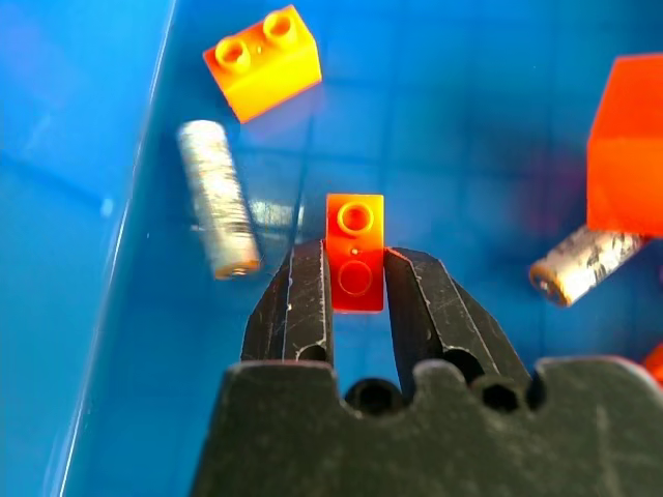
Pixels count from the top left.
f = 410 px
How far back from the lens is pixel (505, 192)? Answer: 119 millimetres
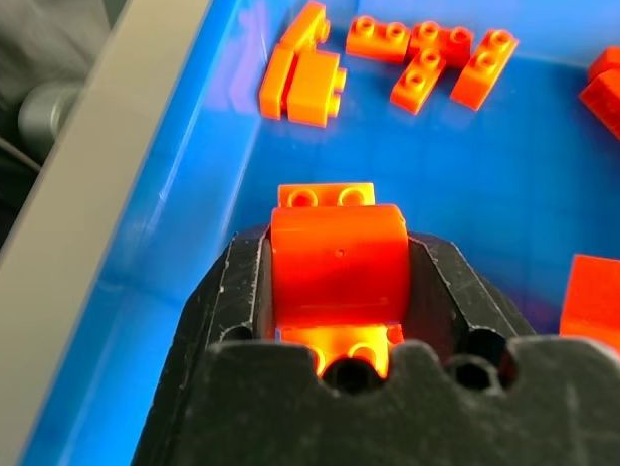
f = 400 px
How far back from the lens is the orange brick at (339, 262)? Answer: 90 millimetres
